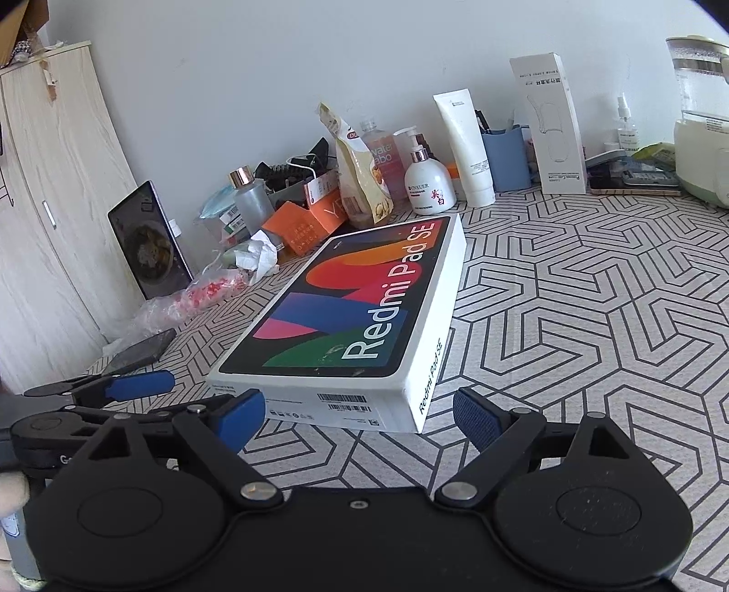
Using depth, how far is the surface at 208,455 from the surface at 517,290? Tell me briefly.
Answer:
I get 279 mm.
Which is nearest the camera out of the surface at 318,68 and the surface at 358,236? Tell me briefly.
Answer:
The surface at 358,236 is nearer the lens.
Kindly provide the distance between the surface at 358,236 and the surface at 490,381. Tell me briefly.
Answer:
That's roughly 262 mm.
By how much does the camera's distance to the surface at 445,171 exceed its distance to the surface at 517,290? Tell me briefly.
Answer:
My estimate is 214 mm.
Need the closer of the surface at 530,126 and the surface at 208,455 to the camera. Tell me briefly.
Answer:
Should be the surface at 208,455.
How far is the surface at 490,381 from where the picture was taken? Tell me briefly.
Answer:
I'd estimate 210 mm.
